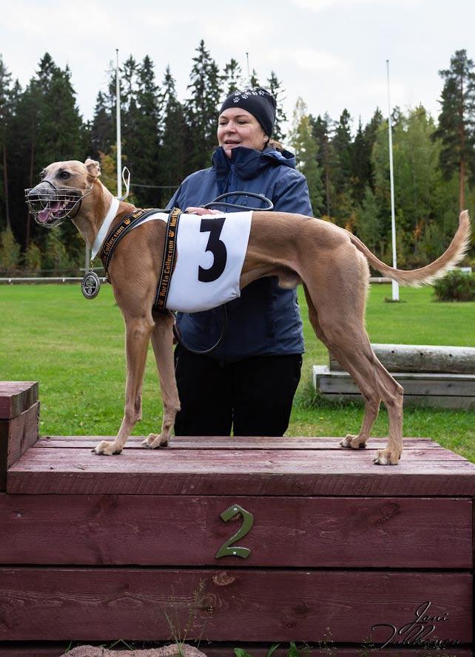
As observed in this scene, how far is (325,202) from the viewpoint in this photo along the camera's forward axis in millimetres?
72188

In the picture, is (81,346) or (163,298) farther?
(81,346)

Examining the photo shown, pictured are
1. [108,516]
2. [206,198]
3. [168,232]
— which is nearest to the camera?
[108,516]

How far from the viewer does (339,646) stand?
2.98 metres

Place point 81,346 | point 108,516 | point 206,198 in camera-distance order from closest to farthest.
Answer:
point 108,516 → point 206,198 → point 81,346

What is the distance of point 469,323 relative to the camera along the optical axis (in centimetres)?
1839

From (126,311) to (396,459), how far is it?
1467 millimetres

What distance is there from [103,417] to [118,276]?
4.68 m

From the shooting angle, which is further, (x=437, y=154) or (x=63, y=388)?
(x=437, y=154)

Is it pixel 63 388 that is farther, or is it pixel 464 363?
pixel 63 388

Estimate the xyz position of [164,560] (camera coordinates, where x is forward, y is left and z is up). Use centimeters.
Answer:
(295, 31, -98)

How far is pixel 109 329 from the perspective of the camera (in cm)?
1759

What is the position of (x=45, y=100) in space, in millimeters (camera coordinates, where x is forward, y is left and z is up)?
(62156, 17084, 20277)

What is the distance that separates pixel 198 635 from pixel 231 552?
1.23 feet

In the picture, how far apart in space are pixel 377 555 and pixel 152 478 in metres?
1.01

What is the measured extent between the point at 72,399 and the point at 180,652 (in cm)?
639

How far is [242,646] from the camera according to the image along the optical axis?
297 cm

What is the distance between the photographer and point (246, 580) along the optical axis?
2.94m

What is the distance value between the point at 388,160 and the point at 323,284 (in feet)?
222

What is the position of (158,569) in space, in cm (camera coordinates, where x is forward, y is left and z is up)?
(295, 33, -102)

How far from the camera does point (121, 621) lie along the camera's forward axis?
295 cm

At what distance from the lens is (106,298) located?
3241cm

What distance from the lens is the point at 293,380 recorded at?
4.39 m
